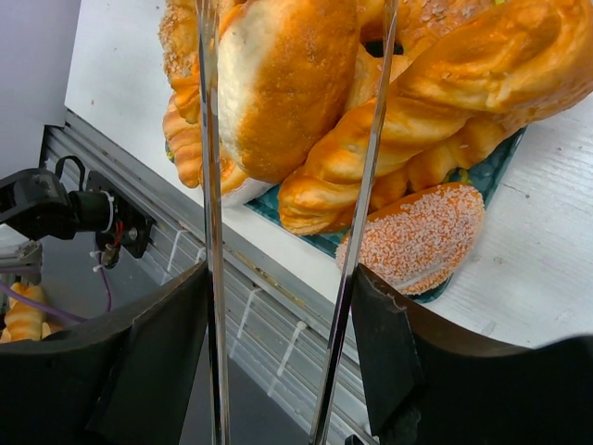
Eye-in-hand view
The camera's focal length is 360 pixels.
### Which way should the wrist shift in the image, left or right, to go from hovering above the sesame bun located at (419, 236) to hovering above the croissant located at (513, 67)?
Right

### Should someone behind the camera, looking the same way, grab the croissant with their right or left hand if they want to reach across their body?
Left

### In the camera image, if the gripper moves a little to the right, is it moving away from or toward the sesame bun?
Toward

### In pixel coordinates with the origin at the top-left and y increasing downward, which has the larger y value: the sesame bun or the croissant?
The sesame bun

